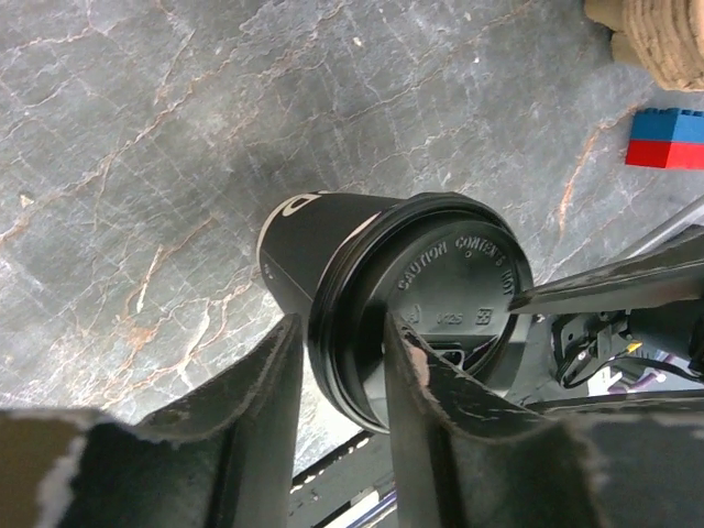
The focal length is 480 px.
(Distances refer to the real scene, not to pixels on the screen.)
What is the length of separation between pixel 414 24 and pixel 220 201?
0.14 m

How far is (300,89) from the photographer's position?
0.23 meters

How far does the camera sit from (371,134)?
0.26 metres

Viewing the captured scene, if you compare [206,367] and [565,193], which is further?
[565,193]

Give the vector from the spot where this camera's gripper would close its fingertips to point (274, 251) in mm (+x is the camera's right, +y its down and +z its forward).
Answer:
(-30, -25, 59)

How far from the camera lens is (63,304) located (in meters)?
0.21

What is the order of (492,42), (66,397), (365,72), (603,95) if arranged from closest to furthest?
(66,397) < (365,72) < (492,42) < (603,95)

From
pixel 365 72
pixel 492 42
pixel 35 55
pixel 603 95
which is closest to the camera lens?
pixel 35 55

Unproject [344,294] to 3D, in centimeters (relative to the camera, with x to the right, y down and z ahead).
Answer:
(-0.2, 0.9, 14.3)

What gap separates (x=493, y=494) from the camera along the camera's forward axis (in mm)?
50

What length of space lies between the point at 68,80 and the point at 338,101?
0.12 m

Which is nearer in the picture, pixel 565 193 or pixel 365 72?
pixel 365 72

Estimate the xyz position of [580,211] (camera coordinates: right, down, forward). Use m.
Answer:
(0.174, -0.040, 0.363)

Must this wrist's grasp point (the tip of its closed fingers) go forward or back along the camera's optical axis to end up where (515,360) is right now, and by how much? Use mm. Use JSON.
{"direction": "forward", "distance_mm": 27}

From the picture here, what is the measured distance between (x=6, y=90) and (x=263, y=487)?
184mm

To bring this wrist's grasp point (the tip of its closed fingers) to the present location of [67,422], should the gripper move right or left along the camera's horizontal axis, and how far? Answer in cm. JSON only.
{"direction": "left", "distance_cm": 1.7}

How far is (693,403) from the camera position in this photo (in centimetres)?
11.3

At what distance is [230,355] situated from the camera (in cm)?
25.5

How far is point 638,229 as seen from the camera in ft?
1.33

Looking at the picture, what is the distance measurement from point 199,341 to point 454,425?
200 millimetres

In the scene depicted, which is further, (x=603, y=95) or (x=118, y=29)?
(x=603, y=95)

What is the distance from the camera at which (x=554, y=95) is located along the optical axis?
0.32m

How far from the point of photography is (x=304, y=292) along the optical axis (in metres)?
0.17

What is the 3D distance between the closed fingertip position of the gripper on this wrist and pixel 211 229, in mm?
111

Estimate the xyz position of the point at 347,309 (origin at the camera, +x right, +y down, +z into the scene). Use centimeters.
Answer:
(-0.2, 1.4, 14.3)

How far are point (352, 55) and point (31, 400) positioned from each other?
225mm

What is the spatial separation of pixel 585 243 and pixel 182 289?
306 mm
